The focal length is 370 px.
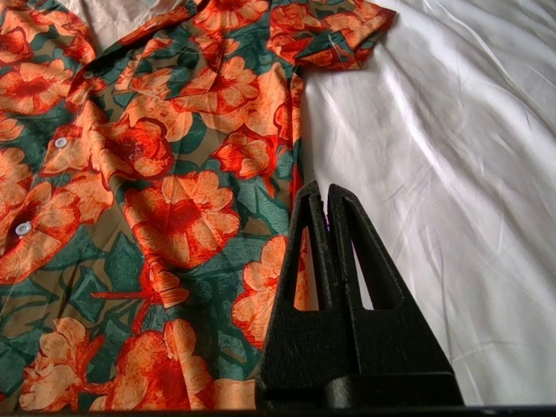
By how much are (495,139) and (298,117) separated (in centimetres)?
19.4

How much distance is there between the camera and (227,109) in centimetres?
40.6

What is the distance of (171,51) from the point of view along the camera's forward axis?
0.46 meters

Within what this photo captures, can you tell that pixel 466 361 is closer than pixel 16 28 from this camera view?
Yes

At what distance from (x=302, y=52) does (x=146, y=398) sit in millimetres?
357

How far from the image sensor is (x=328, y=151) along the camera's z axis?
36.4cm

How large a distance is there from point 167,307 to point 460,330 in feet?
0.69

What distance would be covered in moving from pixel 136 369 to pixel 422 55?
0.43 m

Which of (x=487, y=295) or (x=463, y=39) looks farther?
(x=463, y=39)

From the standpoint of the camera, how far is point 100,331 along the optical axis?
28.4 cm

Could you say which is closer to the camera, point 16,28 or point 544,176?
point 544,176

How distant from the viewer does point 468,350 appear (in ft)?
0.83

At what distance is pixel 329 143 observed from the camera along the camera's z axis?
1.211ft

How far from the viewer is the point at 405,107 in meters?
0.38

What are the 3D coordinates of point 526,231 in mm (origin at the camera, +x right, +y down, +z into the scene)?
(203, 19, 294)

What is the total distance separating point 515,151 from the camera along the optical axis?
340 millimetres

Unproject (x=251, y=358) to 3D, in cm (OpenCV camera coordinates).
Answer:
(-1.8, 10.3, 25.7)

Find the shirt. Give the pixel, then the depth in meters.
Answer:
[99,191], 0.360 meters
